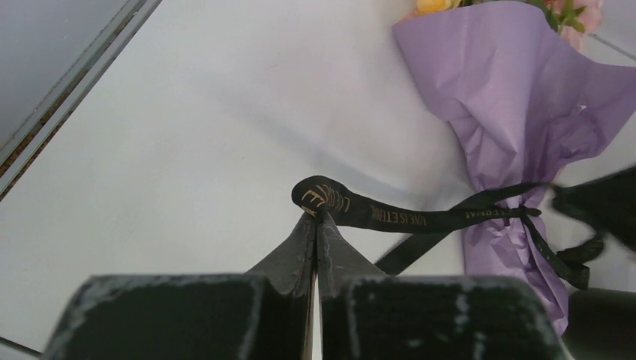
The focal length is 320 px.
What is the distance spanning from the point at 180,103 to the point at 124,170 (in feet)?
0.311

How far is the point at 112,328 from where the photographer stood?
3.1 centimetres

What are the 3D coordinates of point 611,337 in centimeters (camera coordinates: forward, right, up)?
(33.5, 30.5, -16.4)

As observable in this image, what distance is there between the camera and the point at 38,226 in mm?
301

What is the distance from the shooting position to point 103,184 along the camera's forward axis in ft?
1.058

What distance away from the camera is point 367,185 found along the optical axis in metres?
0.382

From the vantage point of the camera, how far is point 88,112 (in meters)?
0.340

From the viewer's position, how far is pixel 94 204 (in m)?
0.316

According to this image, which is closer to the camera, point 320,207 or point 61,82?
point 320,207

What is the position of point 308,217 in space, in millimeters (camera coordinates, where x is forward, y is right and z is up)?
(136, -5, -15)

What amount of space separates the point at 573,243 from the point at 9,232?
0.633m

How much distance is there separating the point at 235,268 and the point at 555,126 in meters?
0.412

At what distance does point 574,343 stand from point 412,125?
1.031 feet

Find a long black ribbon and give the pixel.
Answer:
(391,217)

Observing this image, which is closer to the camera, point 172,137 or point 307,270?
point 307,270

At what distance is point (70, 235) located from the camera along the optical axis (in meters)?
0.305

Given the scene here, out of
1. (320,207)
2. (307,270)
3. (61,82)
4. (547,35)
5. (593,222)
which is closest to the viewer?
(307,270)

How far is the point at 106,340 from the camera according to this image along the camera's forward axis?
30mm
